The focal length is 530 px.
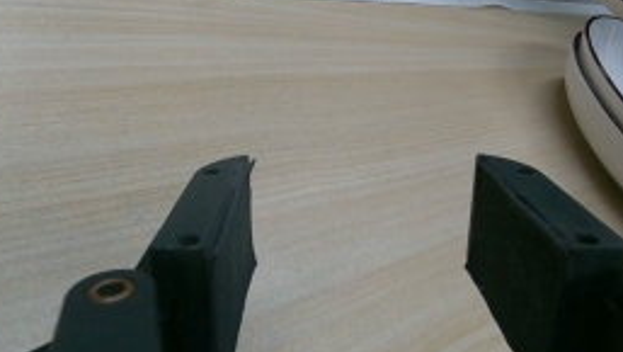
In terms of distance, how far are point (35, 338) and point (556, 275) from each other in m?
0.099

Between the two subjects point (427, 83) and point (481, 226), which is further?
point (427, 83)

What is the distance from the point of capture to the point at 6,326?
10.7 centimetres

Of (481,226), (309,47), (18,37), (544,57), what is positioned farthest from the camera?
(544,57)

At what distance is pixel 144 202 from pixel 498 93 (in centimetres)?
19.9

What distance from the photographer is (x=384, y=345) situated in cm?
14.5

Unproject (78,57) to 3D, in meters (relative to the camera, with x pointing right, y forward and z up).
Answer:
(-0.070, 0.159, 0.036)

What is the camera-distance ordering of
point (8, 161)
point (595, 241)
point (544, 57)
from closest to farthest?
point (595, 241)
point (8, 161)
point (544, 57)

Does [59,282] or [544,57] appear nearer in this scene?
[59,282]

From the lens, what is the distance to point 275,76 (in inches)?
7.71

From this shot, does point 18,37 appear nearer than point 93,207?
No

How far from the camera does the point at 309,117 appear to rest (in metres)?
0.190

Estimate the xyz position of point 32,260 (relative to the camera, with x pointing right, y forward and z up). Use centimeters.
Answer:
(-6.1, 11.7, -1.9)

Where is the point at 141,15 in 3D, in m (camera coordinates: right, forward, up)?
(-0.059, 0.184, 0.056)

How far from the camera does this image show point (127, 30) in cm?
17.6

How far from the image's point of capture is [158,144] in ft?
0.501

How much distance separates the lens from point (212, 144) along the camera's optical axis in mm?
162

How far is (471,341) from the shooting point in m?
0.160

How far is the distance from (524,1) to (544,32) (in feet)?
0.129

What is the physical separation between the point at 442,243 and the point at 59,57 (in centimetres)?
13.5

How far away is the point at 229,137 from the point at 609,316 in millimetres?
121

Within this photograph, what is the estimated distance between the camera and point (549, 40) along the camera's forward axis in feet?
1.167
